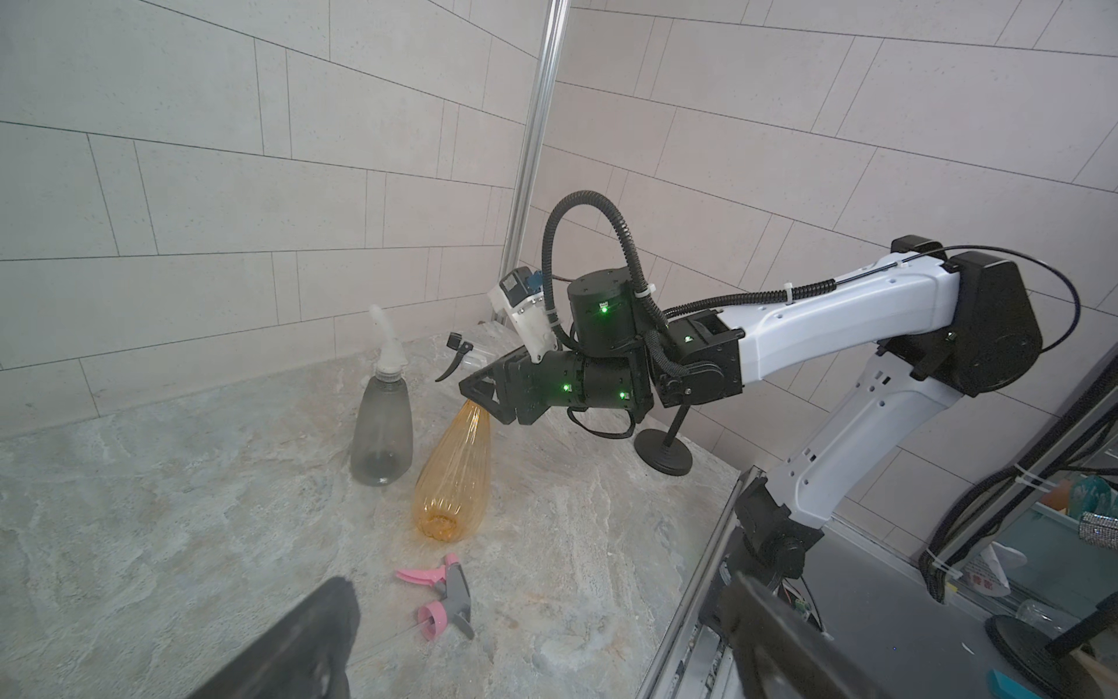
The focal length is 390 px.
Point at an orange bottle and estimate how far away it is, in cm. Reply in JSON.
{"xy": [454, 477], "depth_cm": 46.4}
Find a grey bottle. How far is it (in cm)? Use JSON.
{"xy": [383, 417], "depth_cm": 49.9}
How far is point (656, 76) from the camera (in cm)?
72.7
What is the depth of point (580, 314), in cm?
35.5
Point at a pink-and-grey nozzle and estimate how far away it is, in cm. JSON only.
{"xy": [450, 593], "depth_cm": 42.5}
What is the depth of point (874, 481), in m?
0.669
